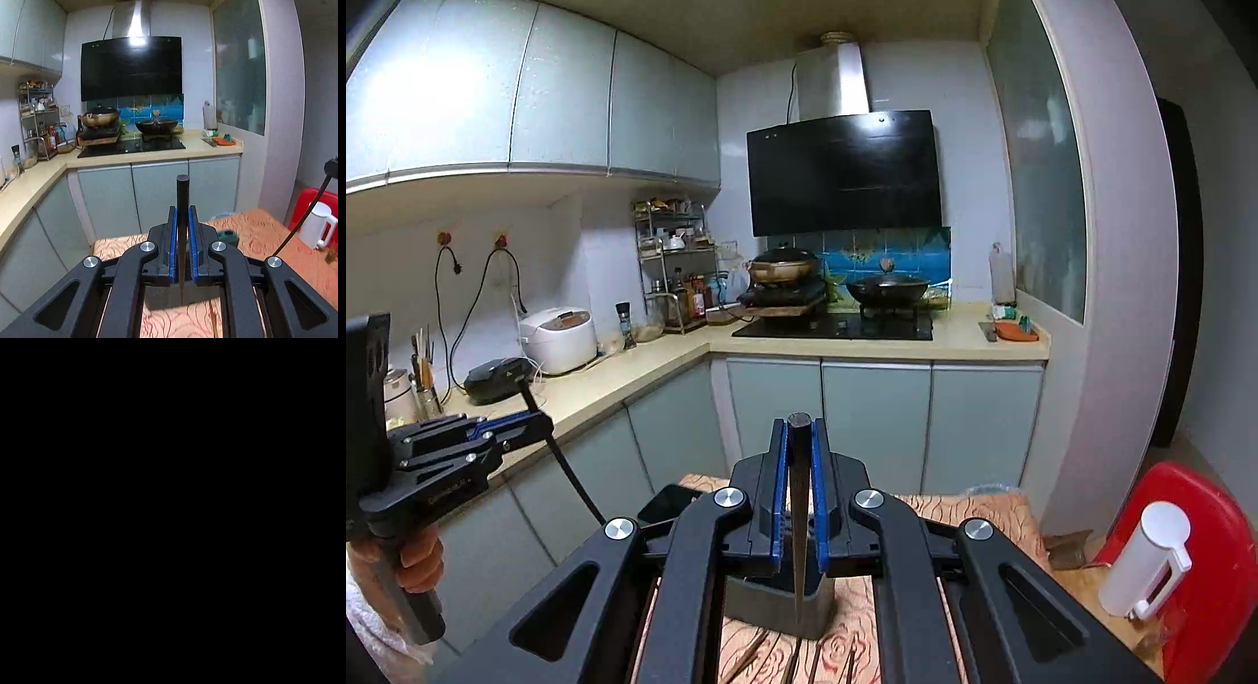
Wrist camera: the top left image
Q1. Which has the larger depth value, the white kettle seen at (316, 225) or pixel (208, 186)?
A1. pixel (208, 186)

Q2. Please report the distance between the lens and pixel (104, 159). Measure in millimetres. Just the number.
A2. 1071

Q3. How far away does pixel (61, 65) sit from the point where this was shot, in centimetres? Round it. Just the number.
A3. 122

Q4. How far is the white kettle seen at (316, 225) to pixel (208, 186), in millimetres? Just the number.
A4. 779

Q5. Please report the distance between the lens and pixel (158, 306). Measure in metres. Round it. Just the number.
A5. 0.31

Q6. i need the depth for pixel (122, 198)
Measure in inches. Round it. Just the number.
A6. 46

